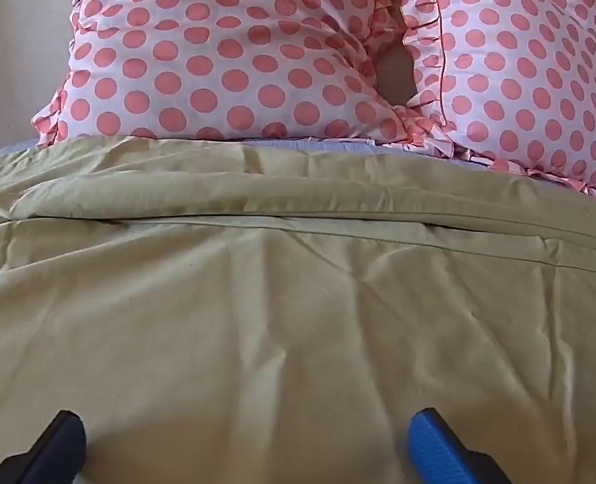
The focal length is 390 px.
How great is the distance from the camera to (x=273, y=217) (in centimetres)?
23.0

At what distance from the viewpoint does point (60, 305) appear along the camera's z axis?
0.480ft

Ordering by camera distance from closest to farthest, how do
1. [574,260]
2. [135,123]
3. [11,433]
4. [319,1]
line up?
1. [11,433]
2. [574,260]
3. [135,123]
4. [319,1]

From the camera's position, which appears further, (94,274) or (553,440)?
(94,274)

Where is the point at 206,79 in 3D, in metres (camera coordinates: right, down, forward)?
(-0.092, -0.178, 0.386)

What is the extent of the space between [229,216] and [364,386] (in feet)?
0.446

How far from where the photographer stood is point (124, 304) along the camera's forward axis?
0.502 feet

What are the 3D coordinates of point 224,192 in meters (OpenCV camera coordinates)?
(-0.041, -0.029, 0.220)

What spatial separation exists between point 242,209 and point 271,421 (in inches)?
5.43

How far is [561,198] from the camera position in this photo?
0.347 meters

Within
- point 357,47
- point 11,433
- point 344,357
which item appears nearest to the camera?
point 11,433

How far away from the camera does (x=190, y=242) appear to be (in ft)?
0.662

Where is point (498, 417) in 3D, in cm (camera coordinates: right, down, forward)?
(7.4, 5.8, 11.5)

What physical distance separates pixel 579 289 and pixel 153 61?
437 millimetres

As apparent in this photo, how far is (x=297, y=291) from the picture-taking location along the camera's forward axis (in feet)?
0.560

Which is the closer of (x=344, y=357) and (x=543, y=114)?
(x=344, y=357)

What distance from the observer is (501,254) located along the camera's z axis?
22.1cm

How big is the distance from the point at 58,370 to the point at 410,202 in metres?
0.217

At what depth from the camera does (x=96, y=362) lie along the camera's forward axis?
0.404 ft

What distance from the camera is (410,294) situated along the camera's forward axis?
0.177 metres

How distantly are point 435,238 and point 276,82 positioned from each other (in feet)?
0.870

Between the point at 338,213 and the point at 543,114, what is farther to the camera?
the point at 543,114

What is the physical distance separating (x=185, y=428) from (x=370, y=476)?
58mm
